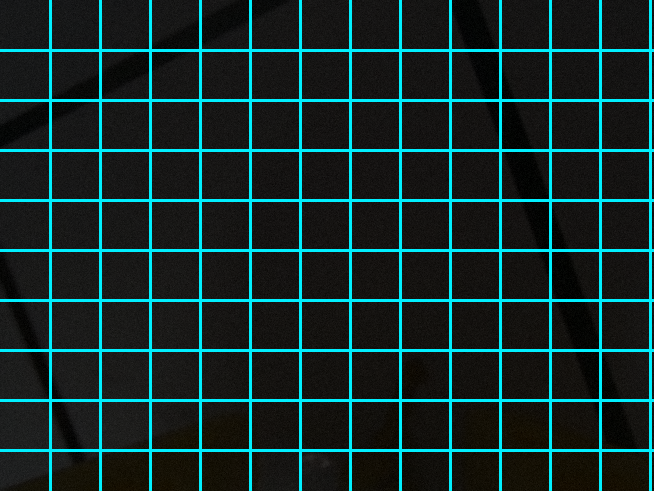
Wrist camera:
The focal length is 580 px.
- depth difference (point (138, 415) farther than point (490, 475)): 3.7 cm
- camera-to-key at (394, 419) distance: 9.8 cm
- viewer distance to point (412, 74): 8.7 cm
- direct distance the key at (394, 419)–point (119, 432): 5.6 cm
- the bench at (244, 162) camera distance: 9.8 cm
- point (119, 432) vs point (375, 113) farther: point (119, 432)
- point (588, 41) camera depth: 7.9 cm
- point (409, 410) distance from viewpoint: 9.7 cm
